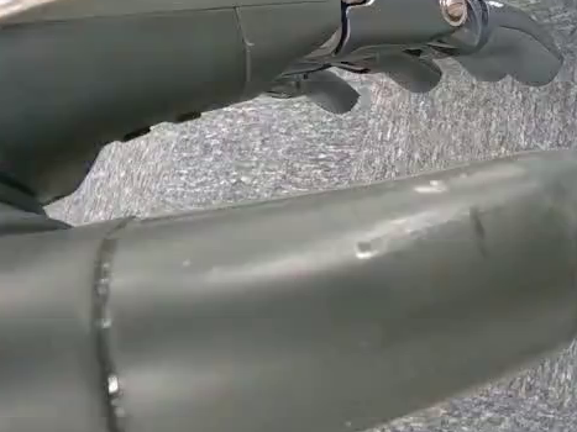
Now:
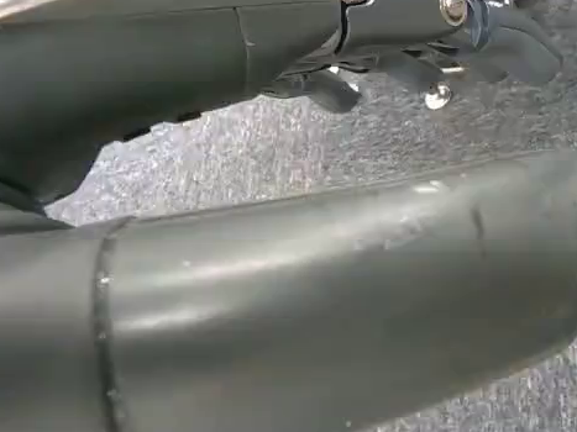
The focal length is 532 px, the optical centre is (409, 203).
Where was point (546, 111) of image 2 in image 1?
out of view
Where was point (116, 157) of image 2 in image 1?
out of view
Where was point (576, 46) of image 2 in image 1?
out of view
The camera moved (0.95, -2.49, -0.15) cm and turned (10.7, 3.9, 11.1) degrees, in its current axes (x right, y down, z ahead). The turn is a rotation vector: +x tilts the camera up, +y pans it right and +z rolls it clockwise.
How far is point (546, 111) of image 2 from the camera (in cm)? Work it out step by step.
In image 1: out of view, so can't triangulate
Depth ≈ 83.5 cm
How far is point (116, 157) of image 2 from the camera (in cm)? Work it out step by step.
In image 1: out of view, so can't triangulate
Depth ≈ 139.2 cm
